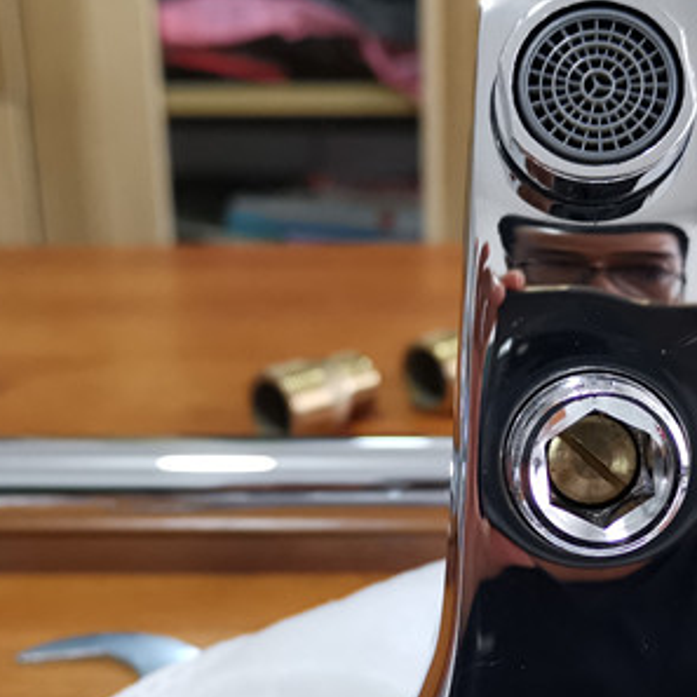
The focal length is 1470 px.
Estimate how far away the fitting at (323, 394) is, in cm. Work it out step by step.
Endpoints: (250, 404), (380, 384)
Real size ≈ 4.5 cm
Size in the image = sqrt((380 - 250)^2 + (404 - 384)^2) = 132 px
Depth = focal length * real size / size in the image = 1470 * 4.5 / 132 = 50.1 cm
